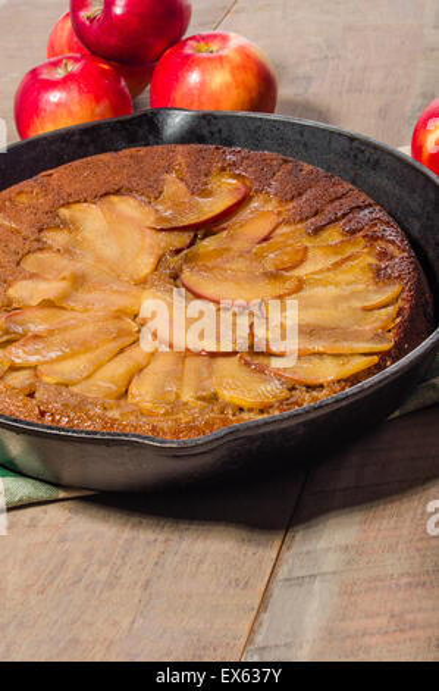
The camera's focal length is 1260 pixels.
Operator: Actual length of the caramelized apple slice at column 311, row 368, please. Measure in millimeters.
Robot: Approximately 66 mm.
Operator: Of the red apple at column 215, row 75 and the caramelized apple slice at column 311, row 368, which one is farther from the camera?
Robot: The red apple.
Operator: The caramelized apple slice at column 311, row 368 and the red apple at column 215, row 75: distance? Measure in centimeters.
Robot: Approximately 28.1 cm.
